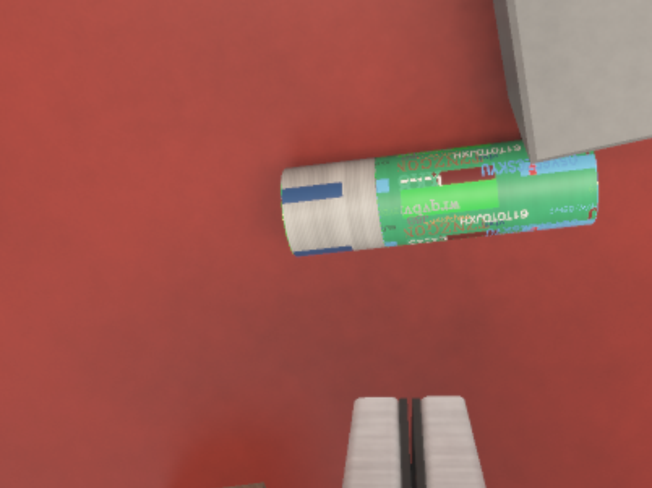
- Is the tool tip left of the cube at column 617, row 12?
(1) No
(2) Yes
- 2
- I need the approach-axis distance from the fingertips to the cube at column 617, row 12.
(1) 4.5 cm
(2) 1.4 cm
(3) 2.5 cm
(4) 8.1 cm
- 1
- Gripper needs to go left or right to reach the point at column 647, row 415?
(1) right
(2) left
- 1
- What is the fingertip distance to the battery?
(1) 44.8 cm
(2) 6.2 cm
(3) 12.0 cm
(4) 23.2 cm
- 2
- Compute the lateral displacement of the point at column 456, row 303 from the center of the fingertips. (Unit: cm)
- 1.7 cm to the right
